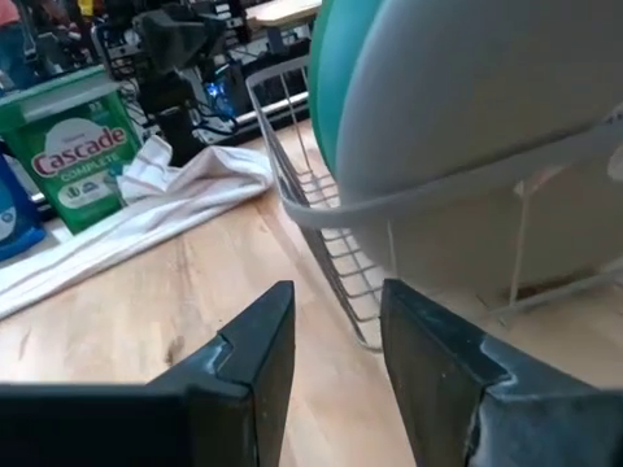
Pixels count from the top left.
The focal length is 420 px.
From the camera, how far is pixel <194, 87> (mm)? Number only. 703
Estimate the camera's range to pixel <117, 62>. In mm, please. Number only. 448
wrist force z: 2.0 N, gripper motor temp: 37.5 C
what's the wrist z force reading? The wrist z force reads 2.0 N.
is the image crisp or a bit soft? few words A bit soft and blurry
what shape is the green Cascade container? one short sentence It's roughly a rectangular box.
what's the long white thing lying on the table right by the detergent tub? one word Towel
